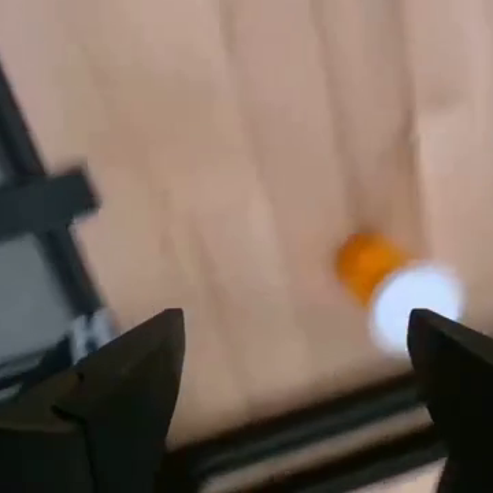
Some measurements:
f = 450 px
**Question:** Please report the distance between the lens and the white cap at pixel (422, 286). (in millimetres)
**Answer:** Approximately 206 millimeters

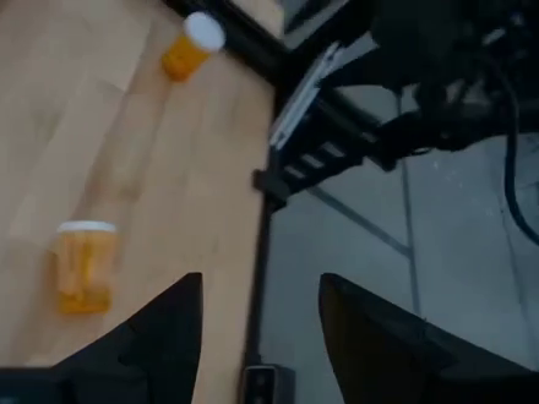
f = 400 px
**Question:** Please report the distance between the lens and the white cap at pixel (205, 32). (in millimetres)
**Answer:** Approximately 431 millimeters

